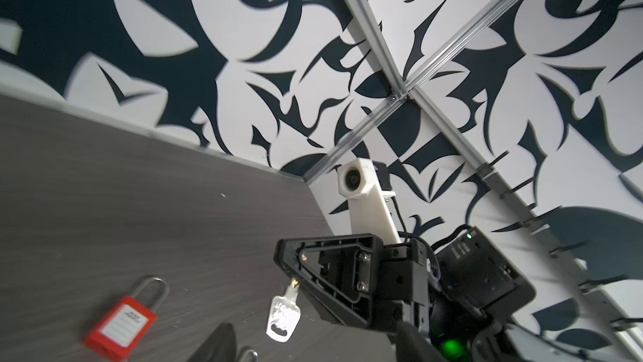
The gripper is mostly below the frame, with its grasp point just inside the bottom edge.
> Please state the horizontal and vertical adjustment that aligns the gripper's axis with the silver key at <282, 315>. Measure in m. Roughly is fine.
left 0.02 metres and down 0.04 metres
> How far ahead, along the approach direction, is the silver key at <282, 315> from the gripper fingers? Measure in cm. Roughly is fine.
approx. 4 centimetres
